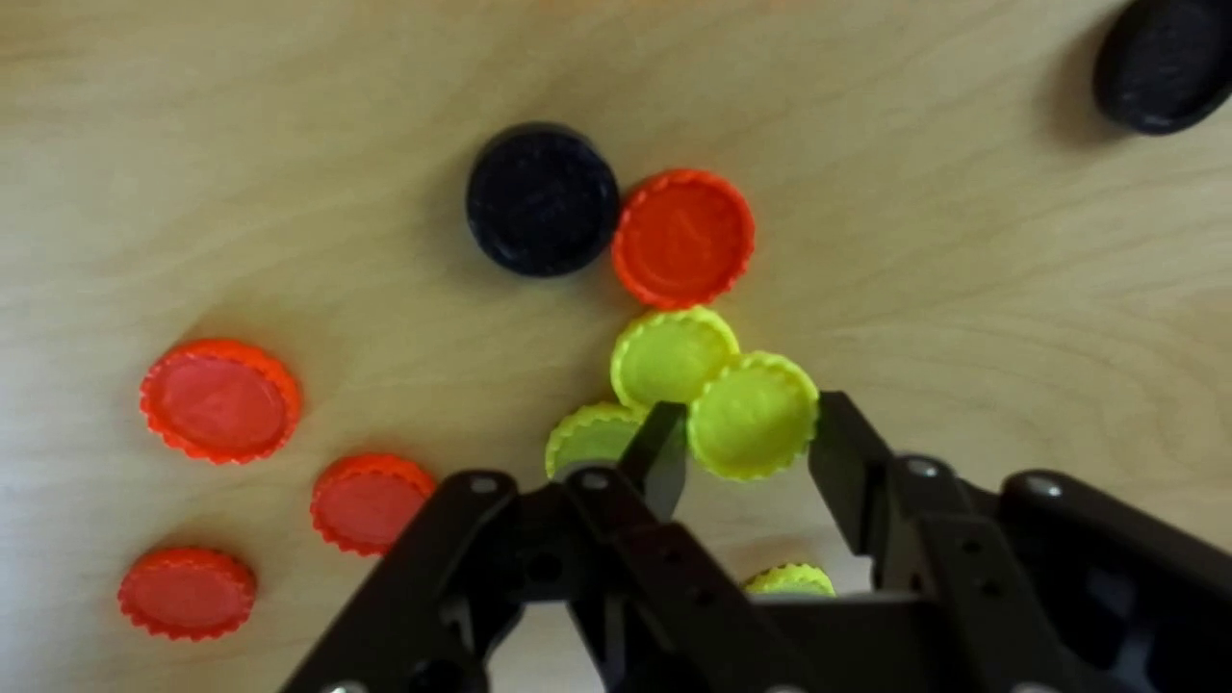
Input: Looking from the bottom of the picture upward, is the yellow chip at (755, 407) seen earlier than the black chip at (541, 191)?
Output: yes
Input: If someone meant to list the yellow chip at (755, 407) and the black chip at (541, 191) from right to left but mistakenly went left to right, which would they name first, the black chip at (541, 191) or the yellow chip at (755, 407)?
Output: the black chip
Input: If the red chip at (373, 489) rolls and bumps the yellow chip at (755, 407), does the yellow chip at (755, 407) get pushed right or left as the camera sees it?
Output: right
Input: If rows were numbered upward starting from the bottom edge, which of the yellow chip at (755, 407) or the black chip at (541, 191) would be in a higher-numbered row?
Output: the black chip
